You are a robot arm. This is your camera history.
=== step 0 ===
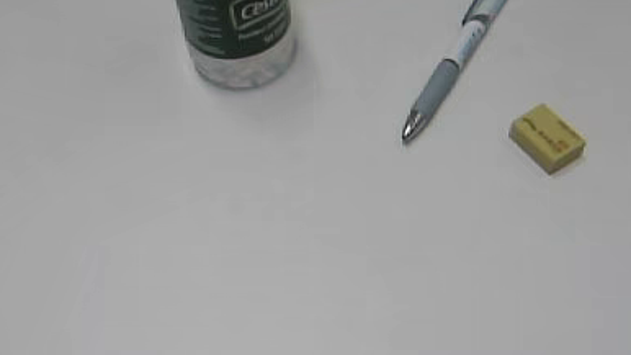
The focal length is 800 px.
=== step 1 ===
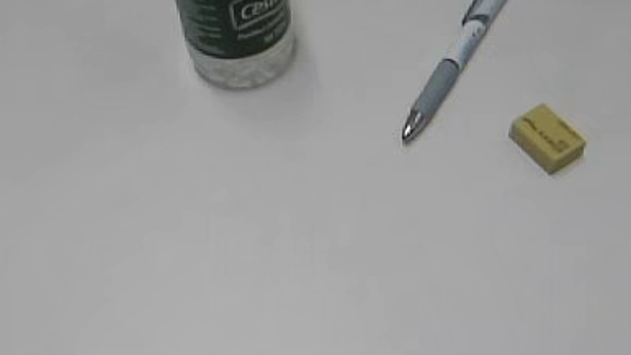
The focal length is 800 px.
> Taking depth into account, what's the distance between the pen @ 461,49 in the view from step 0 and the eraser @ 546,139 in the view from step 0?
Around 0.073 m
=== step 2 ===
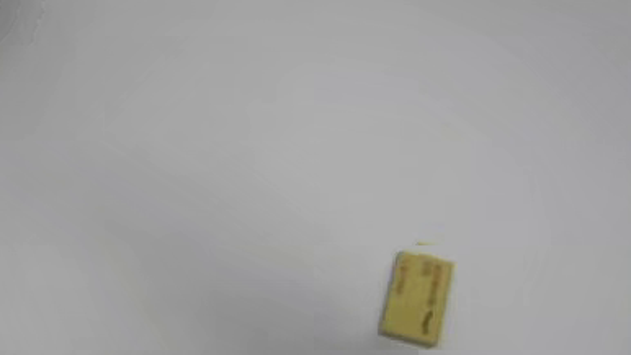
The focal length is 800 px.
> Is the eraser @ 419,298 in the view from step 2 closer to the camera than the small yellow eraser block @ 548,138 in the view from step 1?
Yes
